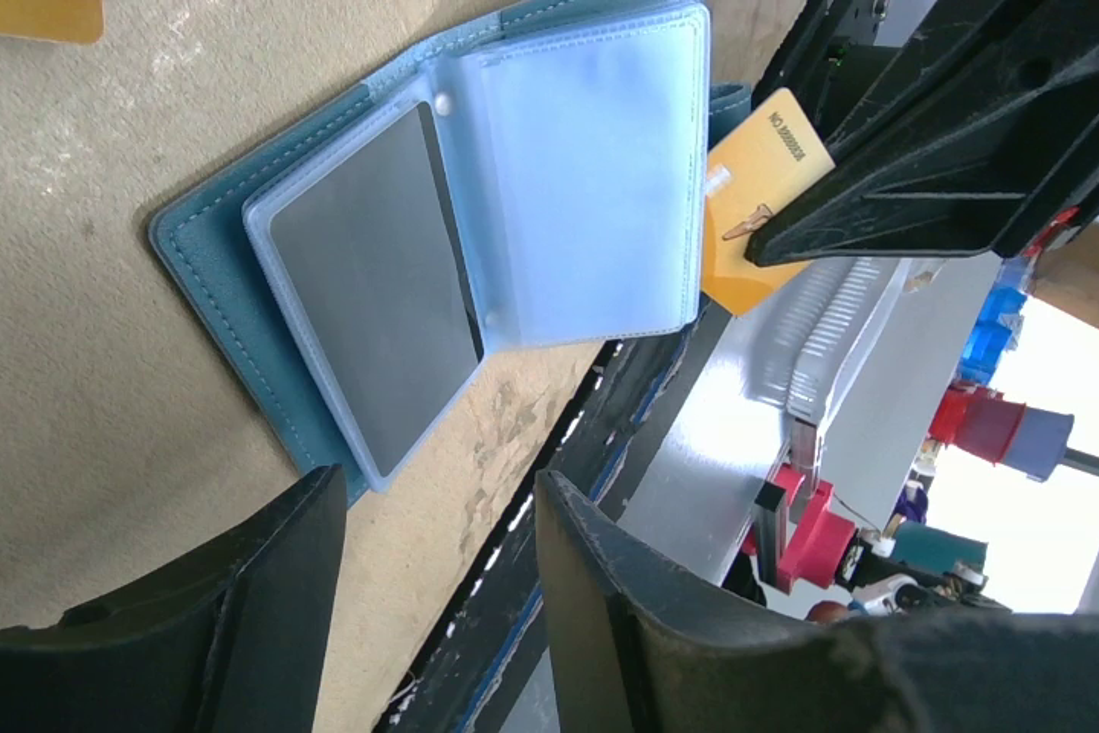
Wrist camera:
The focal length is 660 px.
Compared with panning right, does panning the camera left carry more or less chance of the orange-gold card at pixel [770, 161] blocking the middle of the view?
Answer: less
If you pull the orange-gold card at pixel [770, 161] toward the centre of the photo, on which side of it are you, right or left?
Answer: left
